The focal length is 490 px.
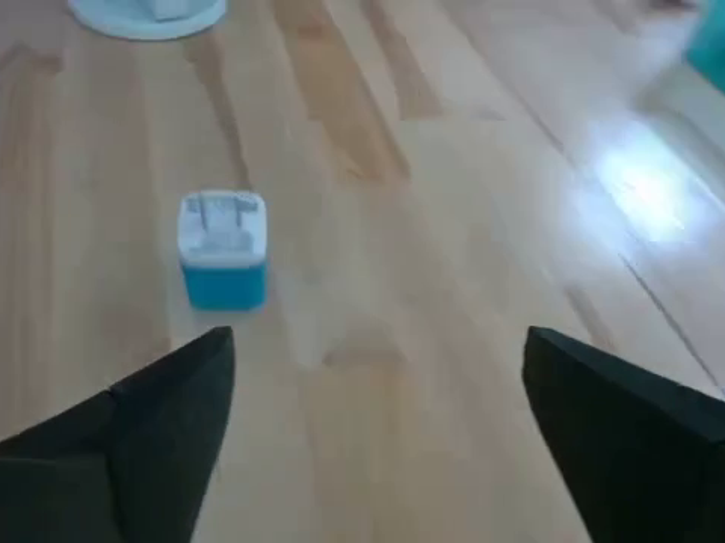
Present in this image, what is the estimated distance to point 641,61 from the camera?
385 mm

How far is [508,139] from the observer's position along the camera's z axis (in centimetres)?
30.3

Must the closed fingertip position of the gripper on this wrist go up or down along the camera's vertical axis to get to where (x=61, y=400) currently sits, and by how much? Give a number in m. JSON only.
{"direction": "down", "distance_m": 0.029}

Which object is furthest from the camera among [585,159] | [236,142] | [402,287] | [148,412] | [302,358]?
[585,159]

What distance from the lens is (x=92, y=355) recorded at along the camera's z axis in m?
0.19

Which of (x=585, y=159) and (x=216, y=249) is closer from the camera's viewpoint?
(x=216, y=249)

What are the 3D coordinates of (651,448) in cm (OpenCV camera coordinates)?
(4.2, 2.6, 7.2)

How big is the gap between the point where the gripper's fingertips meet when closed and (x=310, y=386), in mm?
92

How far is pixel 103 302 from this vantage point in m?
0.20

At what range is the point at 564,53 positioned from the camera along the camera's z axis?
0.38m

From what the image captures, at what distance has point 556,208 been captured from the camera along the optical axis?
0.897ft

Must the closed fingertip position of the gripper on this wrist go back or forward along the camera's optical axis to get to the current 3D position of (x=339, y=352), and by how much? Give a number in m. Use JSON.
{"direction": "forward", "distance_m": 0.094}

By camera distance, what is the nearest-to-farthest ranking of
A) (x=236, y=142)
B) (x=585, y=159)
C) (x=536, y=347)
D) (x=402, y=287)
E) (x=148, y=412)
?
(x=148, y=412), (x=536, y=347), (x=402, y=287), (x=236, y=142), (x=585, y=159)

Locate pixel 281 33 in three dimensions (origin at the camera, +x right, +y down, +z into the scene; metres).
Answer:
(-0.056, -0.164, 0.335)

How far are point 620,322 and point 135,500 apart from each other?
230 mm

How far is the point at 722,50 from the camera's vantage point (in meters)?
0.37

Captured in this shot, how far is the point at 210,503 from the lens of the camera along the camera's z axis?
16.4 centimetres

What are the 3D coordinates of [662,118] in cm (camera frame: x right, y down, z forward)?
(20.6, -10.5, 34.3)

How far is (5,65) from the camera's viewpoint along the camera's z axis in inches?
10.84

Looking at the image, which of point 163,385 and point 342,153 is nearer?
point 163,385

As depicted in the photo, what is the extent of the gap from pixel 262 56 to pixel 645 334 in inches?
10.73

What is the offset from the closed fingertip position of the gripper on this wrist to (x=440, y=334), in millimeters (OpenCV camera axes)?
(27, 9, 106)

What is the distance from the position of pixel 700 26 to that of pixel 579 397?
421mm

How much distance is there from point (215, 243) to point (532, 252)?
0.16 metres

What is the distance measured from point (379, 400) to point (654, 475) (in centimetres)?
12.9

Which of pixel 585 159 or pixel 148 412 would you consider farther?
pixel 585 159

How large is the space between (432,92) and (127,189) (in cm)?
19.6
